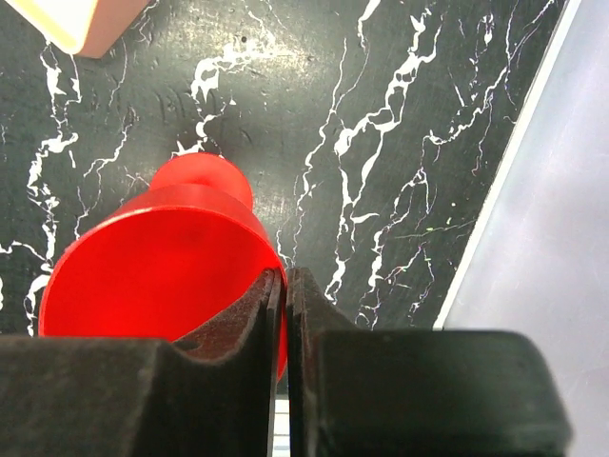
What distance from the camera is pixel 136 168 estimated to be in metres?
0.258

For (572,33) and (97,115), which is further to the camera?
(572,33)

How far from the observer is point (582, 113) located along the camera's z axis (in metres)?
0.294

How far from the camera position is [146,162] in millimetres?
257

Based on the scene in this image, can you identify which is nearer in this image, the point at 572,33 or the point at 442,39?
the point at 442,39

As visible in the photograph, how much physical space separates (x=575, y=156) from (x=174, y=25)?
0.311 m

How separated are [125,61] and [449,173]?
0.252 m

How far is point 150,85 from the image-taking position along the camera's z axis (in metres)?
0.241

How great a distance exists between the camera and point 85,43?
0.191 meters

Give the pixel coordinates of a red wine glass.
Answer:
(162, 257)

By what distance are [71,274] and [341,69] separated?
212mm

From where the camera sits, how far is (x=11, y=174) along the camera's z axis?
0.795ft

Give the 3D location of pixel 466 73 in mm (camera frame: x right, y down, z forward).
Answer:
(123, -120, 282)

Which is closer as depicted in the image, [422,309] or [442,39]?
[442,39]

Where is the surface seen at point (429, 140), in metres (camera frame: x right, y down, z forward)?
(0.099, -0.072, 0.296)

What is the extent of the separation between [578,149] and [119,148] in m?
0.345

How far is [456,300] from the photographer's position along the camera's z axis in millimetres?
364

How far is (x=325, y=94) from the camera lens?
26.6cm
